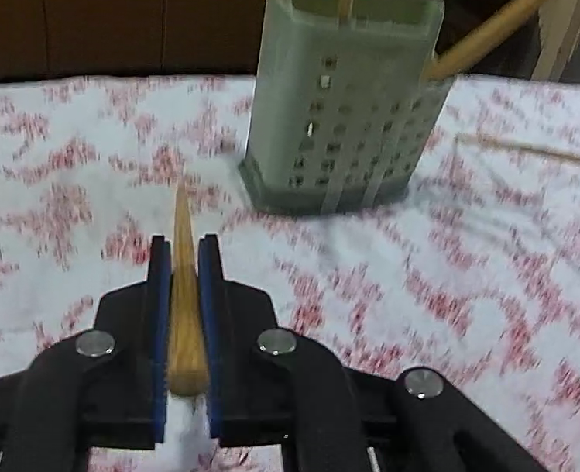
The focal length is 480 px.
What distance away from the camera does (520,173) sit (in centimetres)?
43.4

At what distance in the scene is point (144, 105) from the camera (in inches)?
15.07

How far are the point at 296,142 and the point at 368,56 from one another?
7.0 centimetres

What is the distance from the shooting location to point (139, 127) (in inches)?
14.25

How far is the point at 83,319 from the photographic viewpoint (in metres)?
0.24

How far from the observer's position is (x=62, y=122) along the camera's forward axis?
346mm

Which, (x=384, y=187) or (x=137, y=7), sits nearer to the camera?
(x=384, y=187)

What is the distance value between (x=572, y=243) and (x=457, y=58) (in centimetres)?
21.6

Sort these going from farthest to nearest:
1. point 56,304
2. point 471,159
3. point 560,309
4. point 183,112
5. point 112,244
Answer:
point 471,159 → point 183,112 → point 560,309 → point 112,244 → point 56,304

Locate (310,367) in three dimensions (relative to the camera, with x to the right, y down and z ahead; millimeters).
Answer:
(4, 22, 77)

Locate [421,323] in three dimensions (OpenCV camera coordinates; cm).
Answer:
(8.5, 5.8, 29.4)

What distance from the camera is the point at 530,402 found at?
26.6 cm

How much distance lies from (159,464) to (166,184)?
0.642 feet

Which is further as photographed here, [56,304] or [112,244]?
[112,244]

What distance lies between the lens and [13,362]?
0.702ft

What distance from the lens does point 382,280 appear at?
1.020 feet

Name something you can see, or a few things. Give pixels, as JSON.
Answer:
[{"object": "single chopstick", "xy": [183, 294]}]

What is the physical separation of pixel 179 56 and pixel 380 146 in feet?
4.39
